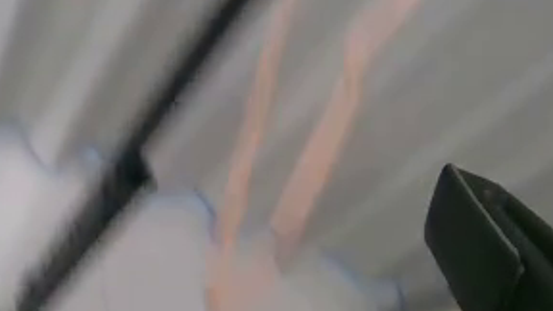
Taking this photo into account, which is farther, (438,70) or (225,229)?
(225,229)

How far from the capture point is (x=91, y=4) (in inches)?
39.51

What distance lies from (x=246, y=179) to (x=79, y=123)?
363mm

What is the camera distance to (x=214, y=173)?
1.337 m

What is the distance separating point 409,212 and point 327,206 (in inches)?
6.73

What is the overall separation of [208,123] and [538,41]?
564 mm

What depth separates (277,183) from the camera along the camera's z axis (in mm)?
1310

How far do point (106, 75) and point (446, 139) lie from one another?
2.034ft

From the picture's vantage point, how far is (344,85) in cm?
113.4

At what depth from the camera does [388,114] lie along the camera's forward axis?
3.845ft

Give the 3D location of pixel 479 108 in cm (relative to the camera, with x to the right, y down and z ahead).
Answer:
(33.2, -7.7, 114.1)

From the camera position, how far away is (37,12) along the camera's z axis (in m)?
0.981

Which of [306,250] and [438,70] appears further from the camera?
[306,250]

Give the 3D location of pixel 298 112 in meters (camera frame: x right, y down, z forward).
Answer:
(0.034, -0.080, 1.191)

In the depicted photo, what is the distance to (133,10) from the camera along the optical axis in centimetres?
97.4

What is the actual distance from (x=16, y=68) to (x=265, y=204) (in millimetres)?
591

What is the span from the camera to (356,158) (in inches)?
49.76

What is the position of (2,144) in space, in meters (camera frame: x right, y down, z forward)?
(-0.562, -0.026, 1.212)

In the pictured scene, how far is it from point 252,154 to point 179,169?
16.6 cm

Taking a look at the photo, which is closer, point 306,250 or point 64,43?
point 64,43

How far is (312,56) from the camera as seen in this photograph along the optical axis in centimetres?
110.6
